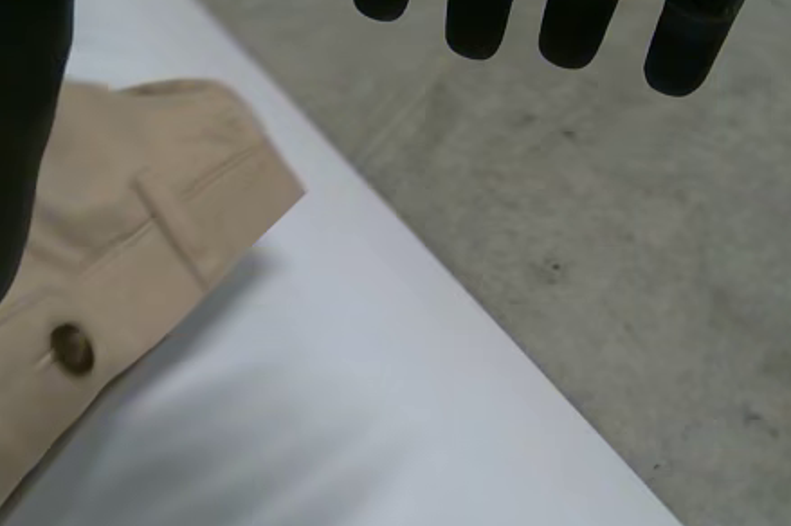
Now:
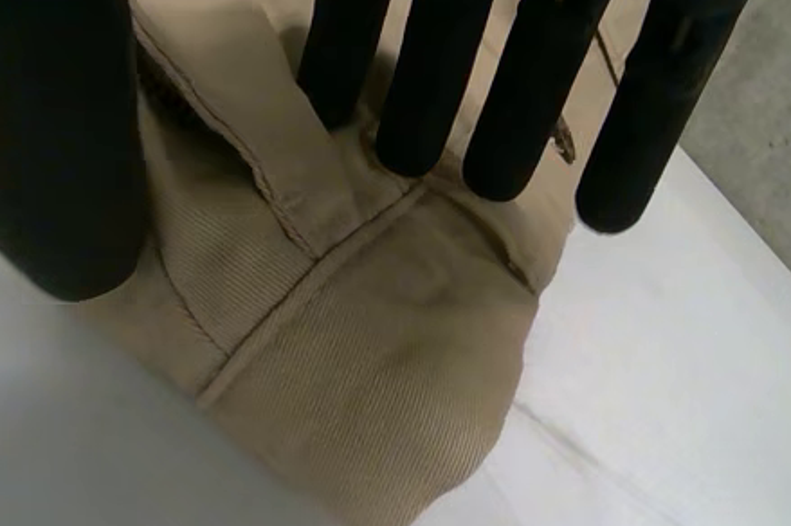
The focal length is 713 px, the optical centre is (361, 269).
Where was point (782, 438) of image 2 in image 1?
[459, 499]
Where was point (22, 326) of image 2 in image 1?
out of view
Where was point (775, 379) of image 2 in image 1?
[459, 438]
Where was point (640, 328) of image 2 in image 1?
[320, 421]
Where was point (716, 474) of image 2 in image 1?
out of view
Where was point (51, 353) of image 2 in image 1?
out of view
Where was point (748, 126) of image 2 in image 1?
[444, 187]
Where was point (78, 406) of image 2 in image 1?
out of view
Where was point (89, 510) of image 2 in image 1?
out of view
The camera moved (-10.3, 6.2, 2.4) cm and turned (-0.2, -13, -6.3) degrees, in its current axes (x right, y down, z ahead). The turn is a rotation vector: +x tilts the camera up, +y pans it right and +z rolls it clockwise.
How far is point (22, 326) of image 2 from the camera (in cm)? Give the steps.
Match in image 1: out of view, so can't triangulate
Depth ≈ 24.3 cm
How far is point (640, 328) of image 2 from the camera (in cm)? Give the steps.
Match in image 1: (320, 421)
Lens distortion: small
With the camera's turn undone = (320, 421) rotated by (0.2, 13, 6.3) degrees = (466, 423)
Shift in x = 466 - 640 = -174 px
Pixels from centre = 466 - 361 = 105 px
Depth = (focal length · move right - pixels from centre · move ahead) / shift = (713 · (-10.3) - 105 · 2.4) / (-174) = (-7343.9 - 252) / (-174) = -7595.9 / (-174) = 43.7 cm
